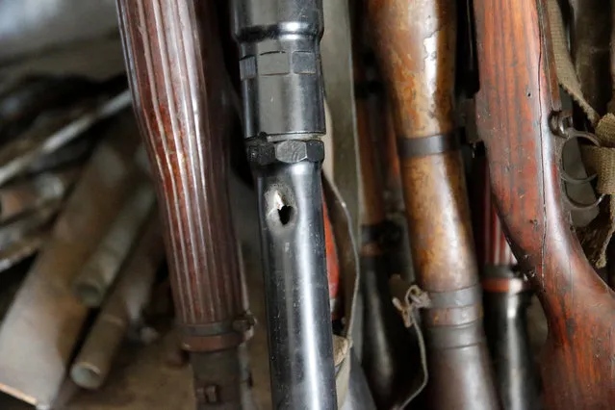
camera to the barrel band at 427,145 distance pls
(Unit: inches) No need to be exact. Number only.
29

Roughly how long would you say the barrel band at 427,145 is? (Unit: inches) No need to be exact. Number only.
2

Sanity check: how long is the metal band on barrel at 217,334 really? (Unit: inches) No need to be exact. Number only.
2

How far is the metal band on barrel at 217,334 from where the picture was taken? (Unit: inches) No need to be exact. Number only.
29

